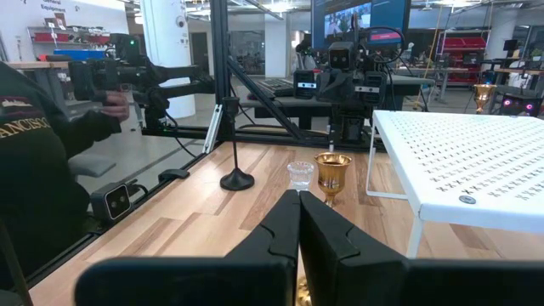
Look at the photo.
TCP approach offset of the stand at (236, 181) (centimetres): 38.7
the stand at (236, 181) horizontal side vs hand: left
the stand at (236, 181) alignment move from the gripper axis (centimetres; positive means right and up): (-8.3, -17.9)
